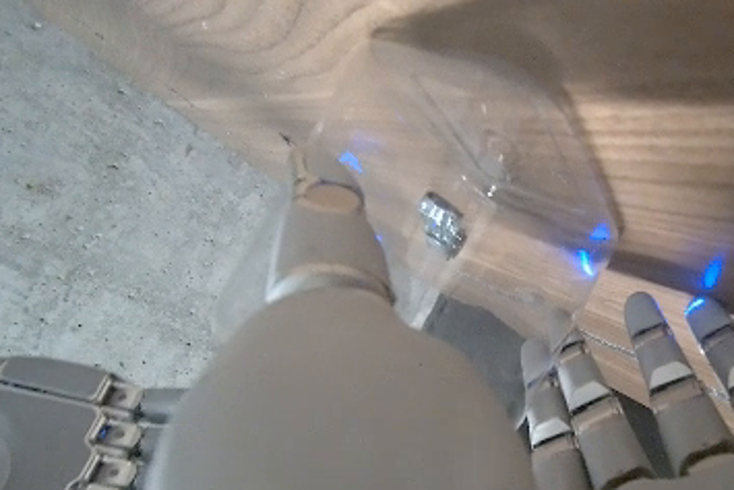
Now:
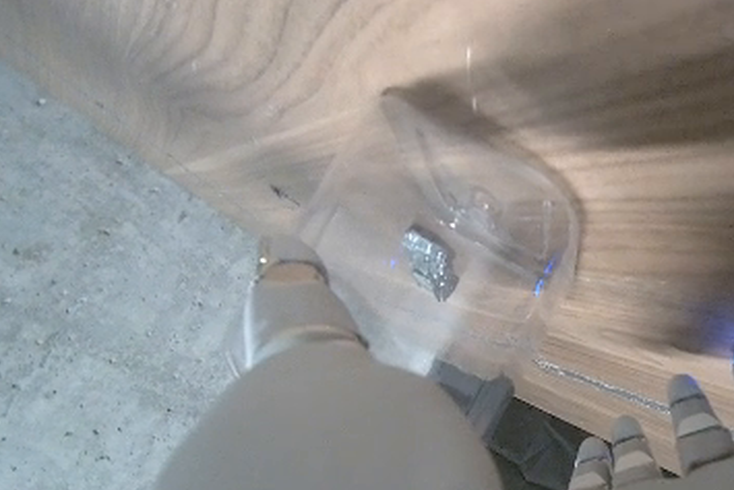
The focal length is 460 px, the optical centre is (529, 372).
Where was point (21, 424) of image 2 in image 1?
[52, 356]
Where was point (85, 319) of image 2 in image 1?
[102, 255]
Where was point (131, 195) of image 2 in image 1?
[136, 127]
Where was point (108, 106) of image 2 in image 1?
[109, 39]
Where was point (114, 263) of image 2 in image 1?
[125, 198]
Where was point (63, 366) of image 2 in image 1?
[85, 301]
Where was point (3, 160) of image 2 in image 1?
[5, 89]
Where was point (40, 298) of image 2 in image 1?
[57, 234]
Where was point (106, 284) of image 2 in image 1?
[119, 220]
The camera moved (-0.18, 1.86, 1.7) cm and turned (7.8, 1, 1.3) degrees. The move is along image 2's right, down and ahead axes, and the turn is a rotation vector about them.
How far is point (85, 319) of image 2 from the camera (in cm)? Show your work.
Match in image 1: (102, 255)
Lens distortion: small, but non-square pixels can throw off triangulation
Depth ≈ 68.7 cm
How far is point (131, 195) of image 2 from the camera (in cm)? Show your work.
Match in image 1: (136, 127)
Lens distortion: small, but non-square pixels can throw off triangulation
Depth ≈ 68.3 cm
